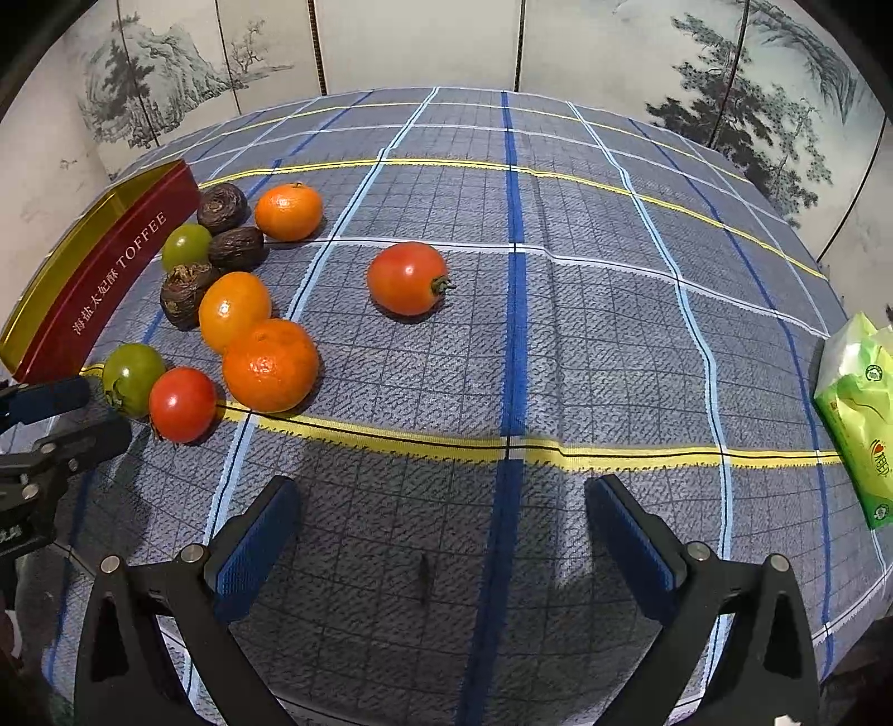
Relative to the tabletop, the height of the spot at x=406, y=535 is 0.0 in.
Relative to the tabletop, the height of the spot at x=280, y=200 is 1.2 in.
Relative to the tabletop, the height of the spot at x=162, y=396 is 1.0 in.
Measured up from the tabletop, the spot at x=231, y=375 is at 0.9 in.
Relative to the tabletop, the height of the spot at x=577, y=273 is 0.0 in.
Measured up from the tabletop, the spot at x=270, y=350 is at 1.1 in.
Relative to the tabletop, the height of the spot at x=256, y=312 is 0.8 in.
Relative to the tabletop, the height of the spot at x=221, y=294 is 1.2 in.
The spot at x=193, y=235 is 1.1 in above the tabletop.
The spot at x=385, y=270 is 0.9 in above the tabletop.
